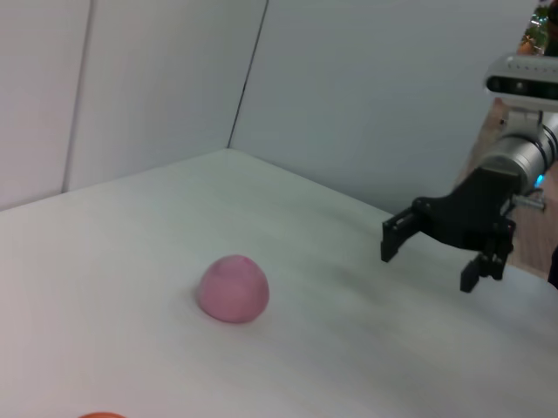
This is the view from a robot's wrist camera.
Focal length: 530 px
**Not the length, the width: how wide is the peach (centimetres)?**
About 6.2 centimetres

**i need the depth for the peach
(in centimetres)**
About 45.3 centimetres

